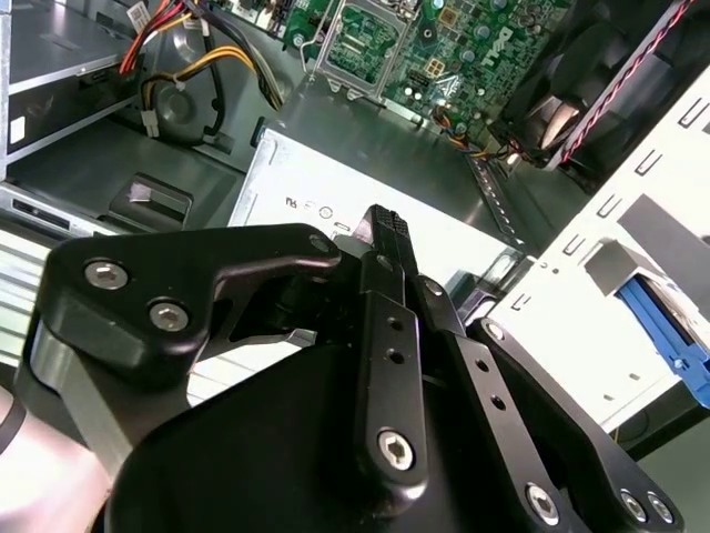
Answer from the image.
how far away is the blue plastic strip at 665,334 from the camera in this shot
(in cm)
31.6 centimetres from the camera.

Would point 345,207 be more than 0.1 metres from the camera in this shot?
yes

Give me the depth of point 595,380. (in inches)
Approximately 19.2 inches.

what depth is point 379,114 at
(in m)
0.299 metres.

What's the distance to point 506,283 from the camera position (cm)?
The depth is 22.2 centimetres.

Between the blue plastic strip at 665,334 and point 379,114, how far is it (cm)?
Roughly 25.9 centimetres.

